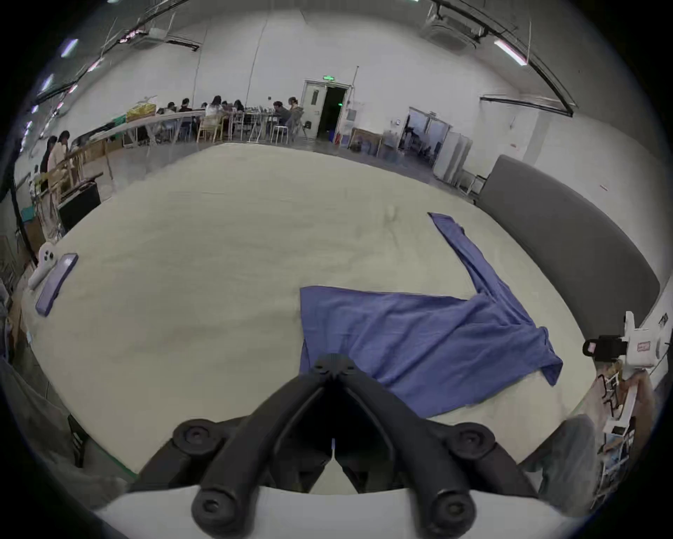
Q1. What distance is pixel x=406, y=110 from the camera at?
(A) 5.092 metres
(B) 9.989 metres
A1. (A) 5.092 metres

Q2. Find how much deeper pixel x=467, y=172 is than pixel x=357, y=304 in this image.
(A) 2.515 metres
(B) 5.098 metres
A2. (B) 5.098 metres

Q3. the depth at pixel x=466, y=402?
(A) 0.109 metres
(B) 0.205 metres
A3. (B) 0.205 metres

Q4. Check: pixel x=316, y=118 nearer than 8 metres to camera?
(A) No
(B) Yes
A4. (B) Yes

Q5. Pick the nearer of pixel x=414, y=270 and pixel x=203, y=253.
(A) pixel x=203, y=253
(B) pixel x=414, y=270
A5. (A) pixel x=203, y=253

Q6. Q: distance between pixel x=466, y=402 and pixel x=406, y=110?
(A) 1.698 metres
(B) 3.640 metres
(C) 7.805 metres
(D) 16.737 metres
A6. (C) 7.805 metres

